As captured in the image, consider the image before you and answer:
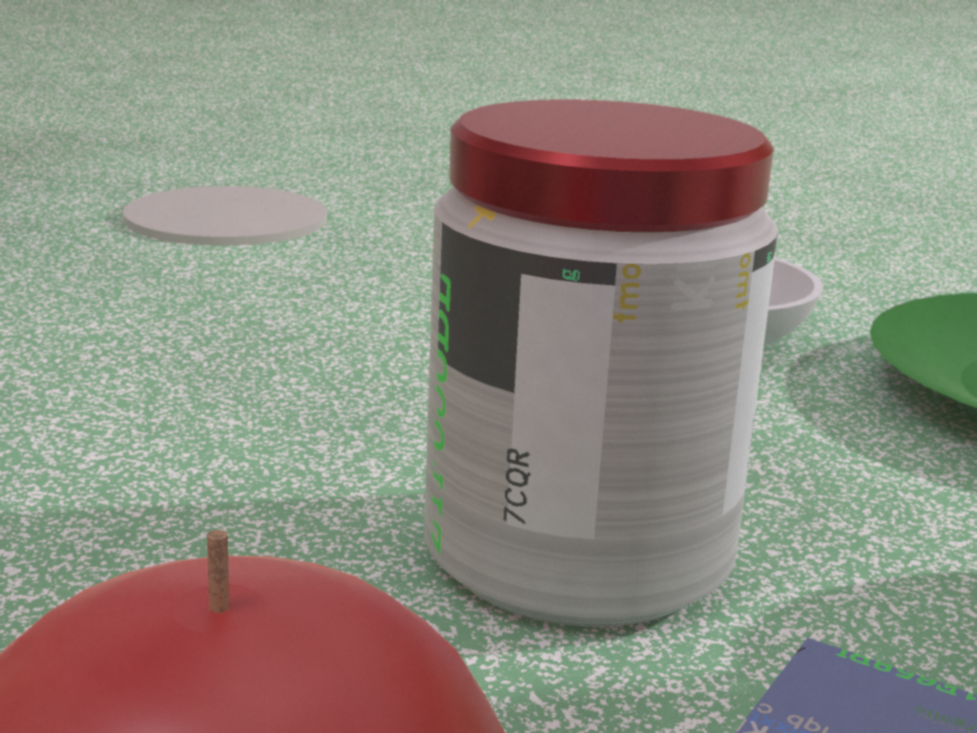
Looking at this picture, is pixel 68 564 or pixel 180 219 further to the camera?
pixel 180 219

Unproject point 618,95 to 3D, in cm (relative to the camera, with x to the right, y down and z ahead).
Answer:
(9.7, -20.1, 98.9)

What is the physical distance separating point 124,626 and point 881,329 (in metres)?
0.347

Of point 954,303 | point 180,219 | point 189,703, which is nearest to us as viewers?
point 189,703

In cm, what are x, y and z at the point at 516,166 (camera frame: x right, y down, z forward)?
(0.6, -4.0, 26.8)

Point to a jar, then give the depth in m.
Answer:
[595,355], 0.271 m

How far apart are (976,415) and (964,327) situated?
0.209ft

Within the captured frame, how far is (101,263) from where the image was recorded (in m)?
0.541

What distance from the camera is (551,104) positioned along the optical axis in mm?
315

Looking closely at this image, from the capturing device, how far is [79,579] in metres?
0.310

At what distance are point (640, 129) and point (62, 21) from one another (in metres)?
1.078

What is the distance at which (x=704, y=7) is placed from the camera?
1644 mm

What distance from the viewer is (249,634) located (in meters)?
0.160

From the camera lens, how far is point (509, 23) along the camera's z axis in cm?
138.9

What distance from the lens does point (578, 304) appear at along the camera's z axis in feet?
0.879

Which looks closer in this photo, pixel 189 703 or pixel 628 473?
pixel 189 703

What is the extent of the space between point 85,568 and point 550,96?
2.343ft

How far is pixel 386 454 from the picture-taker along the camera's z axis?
15.04 inches
